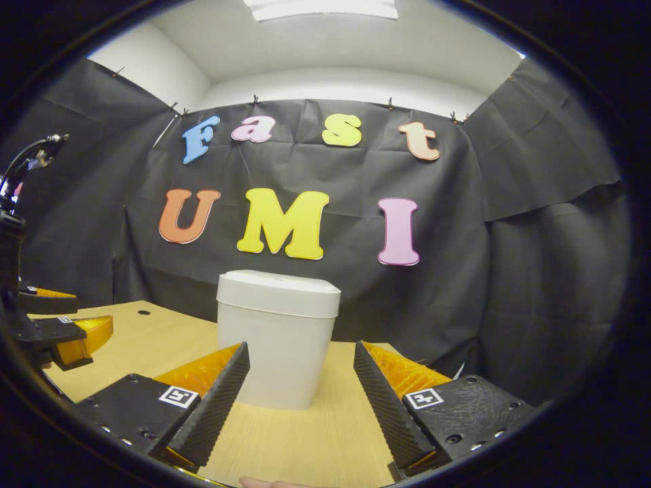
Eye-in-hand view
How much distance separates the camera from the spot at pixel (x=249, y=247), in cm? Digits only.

83.9

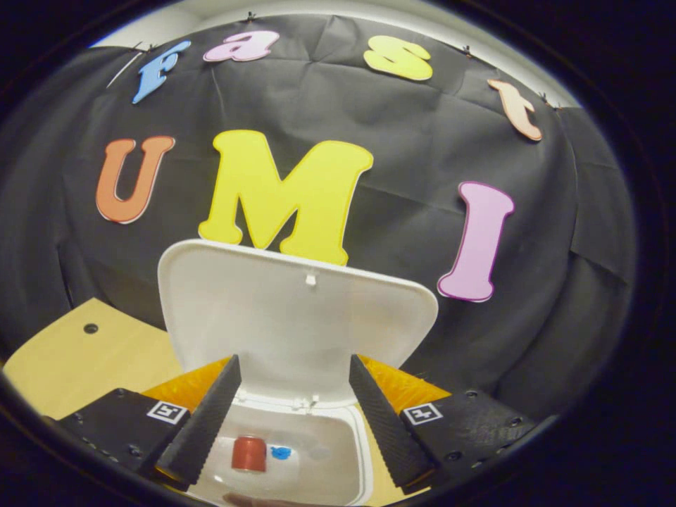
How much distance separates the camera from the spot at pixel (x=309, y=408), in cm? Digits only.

18.9

